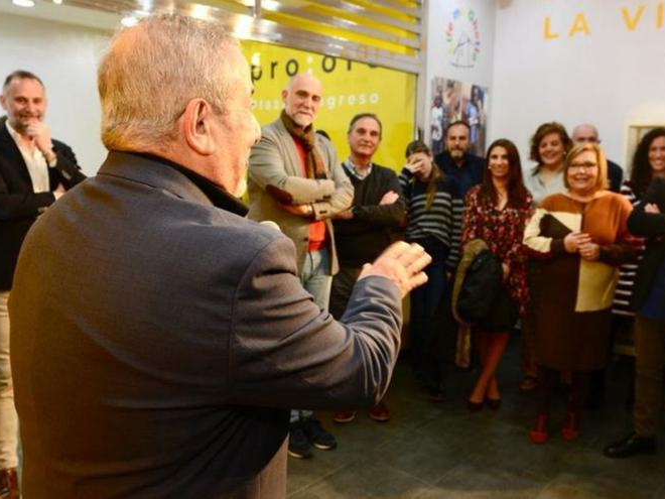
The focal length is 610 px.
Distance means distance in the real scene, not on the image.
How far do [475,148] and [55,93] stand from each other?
11.7 feet

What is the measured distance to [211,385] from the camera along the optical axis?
0.85m

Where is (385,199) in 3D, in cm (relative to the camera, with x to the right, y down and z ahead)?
(30, -29, 344)

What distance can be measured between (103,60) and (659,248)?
8.61 ft

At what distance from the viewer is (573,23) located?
15.8 feet

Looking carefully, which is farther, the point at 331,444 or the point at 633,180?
the point at 633,180

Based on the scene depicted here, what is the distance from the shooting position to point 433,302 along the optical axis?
390 cm

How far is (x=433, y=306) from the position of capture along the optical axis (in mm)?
3892

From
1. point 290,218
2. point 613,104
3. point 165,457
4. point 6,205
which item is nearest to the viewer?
point 165,457

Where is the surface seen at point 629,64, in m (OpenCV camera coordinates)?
(2.30, -1.44, 4.60)

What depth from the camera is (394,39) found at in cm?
431

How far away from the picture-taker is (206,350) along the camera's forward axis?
831mm

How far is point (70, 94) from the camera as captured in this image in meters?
5.30

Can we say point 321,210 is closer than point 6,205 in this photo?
No

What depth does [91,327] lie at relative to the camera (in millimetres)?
853

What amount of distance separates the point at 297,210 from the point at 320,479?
125 centimetres

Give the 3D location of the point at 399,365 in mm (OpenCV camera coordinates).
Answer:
(489, 843, 4409)

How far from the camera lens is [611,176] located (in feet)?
13.2

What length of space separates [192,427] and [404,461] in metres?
2.32

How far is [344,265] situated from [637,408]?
1.71 m

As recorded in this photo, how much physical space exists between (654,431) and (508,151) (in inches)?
65.3

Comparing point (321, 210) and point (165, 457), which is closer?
point (165, 457)

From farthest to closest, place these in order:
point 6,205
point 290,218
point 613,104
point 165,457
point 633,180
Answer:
point 613,104, point 633,180, point 290,218, point 6,205, point 165,457
